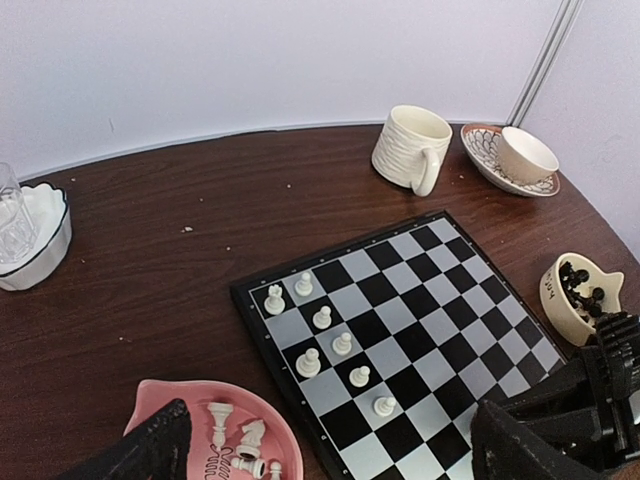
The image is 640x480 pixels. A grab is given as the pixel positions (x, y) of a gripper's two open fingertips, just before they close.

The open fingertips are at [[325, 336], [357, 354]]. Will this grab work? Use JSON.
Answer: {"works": true}

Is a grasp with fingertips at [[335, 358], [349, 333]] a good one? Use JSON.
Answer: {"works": true}

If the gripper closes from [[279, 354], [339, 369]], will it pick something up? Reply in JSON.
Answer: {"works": true}

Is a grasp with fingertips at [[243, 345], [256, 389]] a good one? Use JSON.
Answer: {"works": false, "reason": "misses"}

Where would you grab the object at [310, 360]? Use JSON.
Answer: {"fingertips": [[287, 359], [329, 372]]}

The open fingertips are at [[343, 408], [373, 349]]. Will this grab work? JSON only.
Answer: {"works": true}

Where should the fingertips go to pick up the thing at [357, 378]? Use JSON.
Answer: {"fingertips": [[349, 395], [367, 361]]}

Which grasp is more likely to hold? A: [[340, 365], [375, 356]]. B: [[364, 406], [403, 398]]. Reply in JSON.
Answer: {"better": "B", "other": "misses"}

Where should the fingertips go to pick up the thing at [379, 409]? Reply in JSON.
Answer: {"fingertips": [[366, 412], [401, 399]]}

